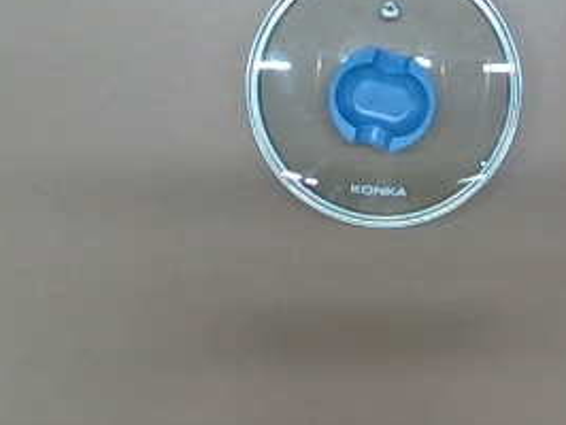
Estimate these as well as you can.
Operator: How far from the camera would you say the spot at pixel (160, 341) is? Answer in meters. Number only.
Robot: 0.573
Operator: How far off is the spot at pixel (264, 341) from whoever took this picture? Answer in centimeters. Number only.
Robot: 56.5
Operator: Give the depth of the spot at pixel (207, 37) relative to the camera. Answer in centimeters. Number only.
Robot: 52.7
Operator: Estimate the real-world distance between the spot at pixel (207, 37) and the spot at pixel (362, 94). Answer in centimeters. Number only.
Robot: 11.2
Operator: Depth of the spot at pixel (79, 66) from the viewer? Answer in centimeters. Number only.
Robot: 54.0
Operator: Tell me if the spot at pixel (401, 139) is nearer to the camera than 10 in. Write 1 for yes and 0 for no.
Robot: 0
